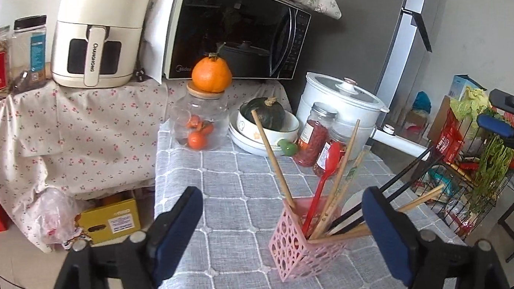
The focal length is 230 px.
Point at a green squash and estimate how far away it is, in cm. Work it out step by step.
Position in the image: (269, 111)
Opposite edges: (242, 105), (285, 117)
Size in the image = √((285 - 242)² + (117 - 105)²) = 45 px
True size ≈ 10.3 cm
Distance from the camera = focal length × true size / size in the image = 230 × 10.3 / 45 = 52.6 cm
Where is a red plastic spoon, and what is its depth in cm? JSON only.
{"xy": [335, 149], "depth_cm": 46.1}
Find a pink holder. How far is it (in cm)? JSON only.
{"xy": [296, 257], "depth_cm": 22.8}
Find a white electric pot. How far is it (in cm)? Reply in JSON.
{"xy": [353, 102], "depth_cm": 50.2}
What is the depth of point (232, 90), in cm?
65.8
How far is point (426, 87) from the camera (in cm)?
247.9
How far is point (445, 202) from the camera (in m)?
0.555
